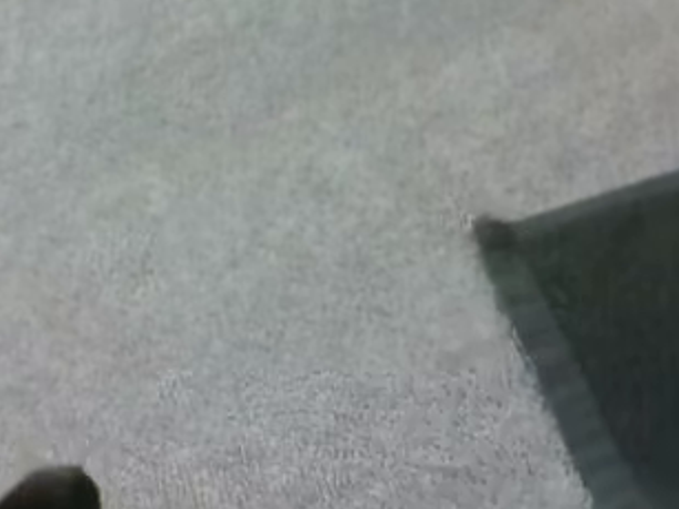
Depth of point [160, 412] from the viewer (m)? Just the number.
0.413
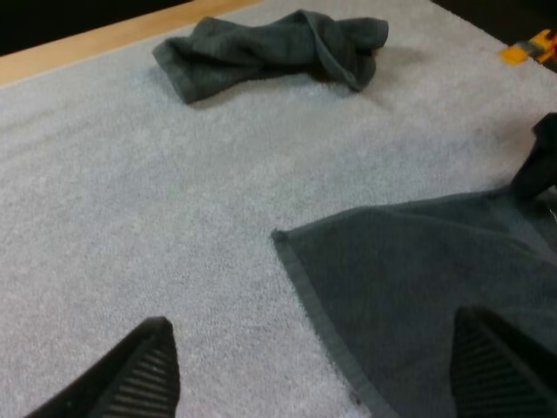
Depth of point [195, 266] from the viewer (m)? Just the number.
0.431
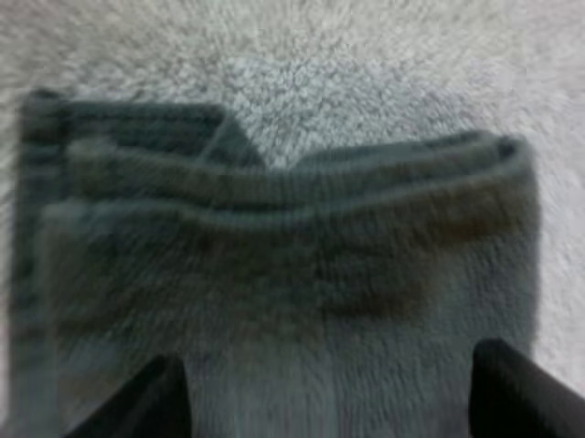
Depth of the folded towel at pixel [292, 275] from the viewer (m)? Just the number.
0.115
